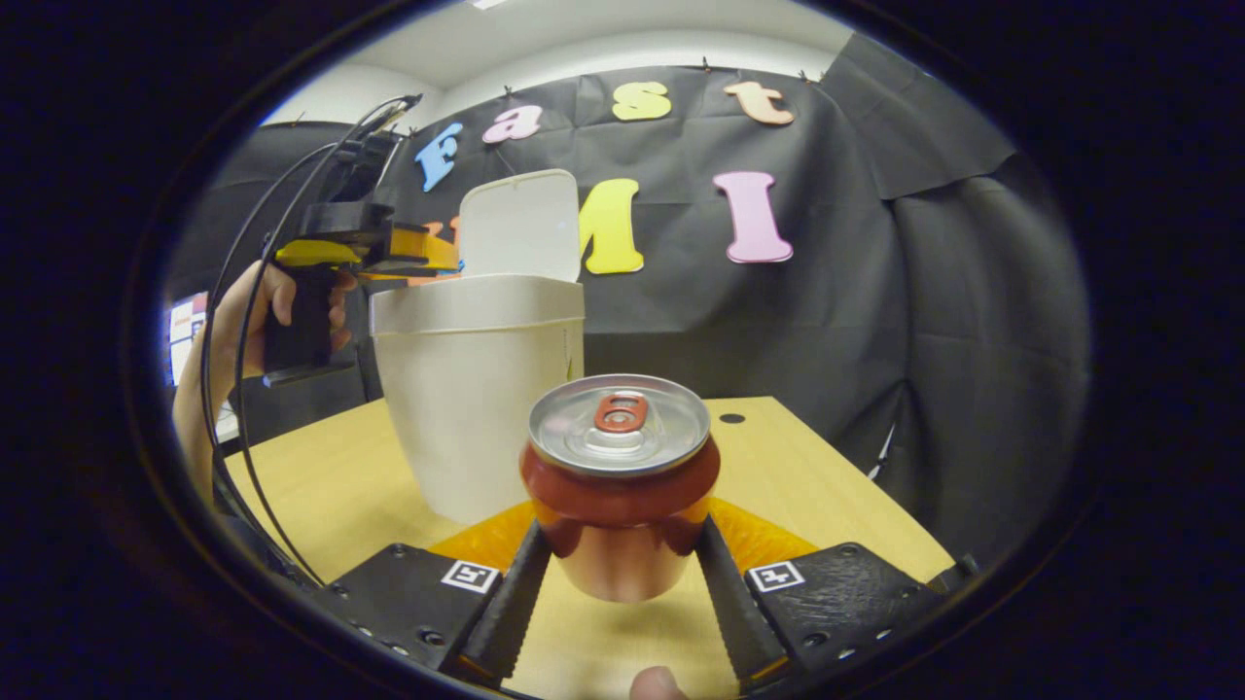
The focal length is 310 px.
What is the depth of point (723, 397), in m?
0.752
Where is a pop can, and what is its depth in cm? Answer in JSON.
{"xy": [620, 463], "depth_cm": 7.6}
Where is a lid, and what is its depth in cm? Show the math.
Location: (616, 424)
Edge pixels: (529, 425), (708, 425)
Span in the image = 708 - 529 = 179 px
Real span ≈ 5.5 cm
Depth = focal length · real span / span in the image = 310 · 5.5 / 179 = 9.5 cm
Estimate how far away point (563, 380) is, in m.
0.313
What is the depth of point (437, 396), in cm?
23.2
